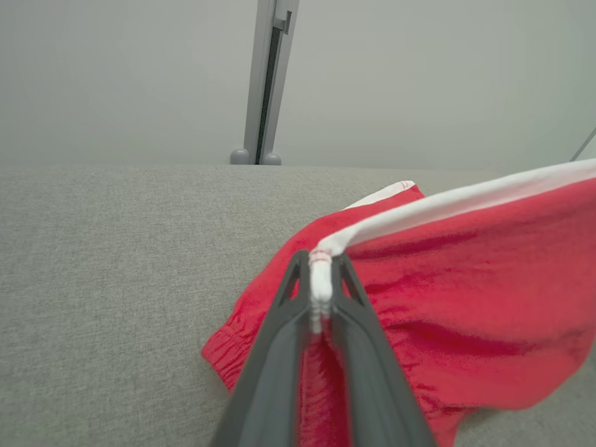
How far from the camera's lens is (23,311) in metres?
0.171

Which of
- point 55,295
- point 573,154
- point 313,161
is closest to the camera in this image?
point 55,295

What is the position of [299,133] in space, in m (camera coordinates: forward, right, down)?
(0.680, 0.005, -0.196)

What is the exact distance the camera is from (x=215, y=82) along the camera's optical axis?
1.904 feet

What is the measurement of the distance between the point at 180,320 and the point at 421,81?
0.714 meters

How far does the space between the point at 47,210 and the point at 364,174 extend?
33.4cm

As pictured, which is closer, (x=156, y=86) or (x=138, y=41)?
(x=138, y=41)

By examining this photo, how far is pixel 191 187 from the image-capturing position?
307mm

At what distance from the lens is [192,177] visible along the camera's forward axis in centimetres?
32.8

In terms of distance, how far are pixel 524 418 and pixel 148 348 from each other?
0.230m

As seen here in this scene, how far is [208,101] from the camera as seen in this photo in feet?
1.962

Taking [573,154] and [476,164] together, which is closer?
[476,164]

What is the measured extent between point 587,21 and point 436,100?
0.441 m

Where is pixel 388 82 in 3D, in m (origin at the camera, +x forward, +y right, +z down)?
(0.659, 0.199, -0.307)

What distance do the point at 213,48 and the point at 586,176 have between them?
0.564 m

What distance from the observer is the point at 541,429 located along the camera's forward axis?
6.61 inches

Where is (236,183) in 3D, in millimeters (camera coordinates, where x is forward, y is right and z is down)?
(331, -64, -42)

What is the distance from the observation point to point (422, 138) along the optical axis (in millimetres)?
782

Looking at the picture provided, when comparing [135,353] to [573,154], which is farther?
[573,154]

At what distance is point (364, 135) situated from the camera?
729 mm

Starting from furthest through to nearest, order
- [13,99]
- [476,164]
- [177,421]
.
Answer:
[476,164], [13,99], [177,421]

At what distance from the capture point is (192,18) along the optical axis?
1.673ft

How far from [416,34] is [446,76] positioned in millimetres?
135
